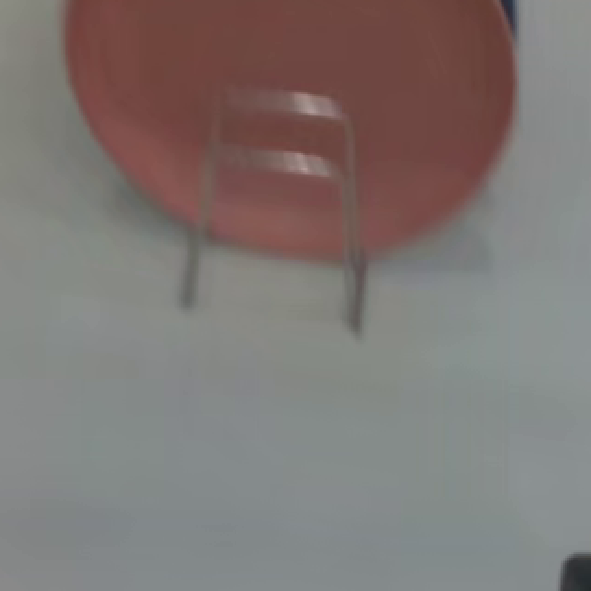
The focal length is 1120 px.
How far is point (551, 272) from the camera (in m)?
0.58
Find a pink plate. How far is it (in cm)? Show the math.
Location: (292, 36)
Edge pixels: (72, 80), (514, 80)
Apparent size = 514 − 72 = 442 px
Physical size ≈ 20.0 cm
Distance from the camera = focal length × physical size ÷ apparent size = 1120 × 20.0 ÷ 442 = 50.7 cm
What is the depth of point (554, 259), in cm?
58.3
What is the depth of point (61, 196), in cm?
59.7
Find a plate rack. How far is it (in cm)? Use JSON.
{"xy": [283, 163], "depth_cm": 55.4}
